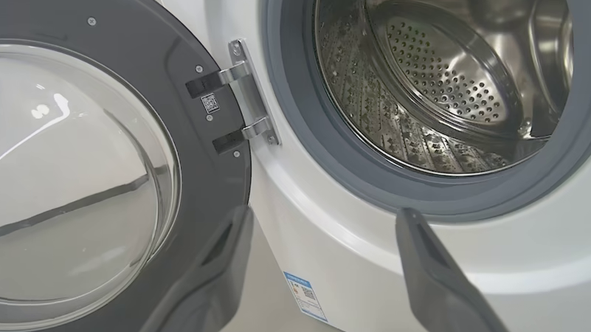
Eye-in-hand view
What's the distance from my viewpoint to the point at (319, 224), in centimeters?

48.5 cm

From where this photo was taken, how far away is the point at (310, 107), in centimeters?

43.3 cm

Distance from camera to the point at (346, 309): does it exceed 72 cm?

nope

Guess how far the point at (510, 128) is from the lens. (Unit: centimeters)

57.7 cm

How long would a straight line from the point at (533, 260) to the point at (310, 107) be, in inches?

10.9 in

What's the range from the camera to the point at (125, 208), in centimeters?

41.3 cm

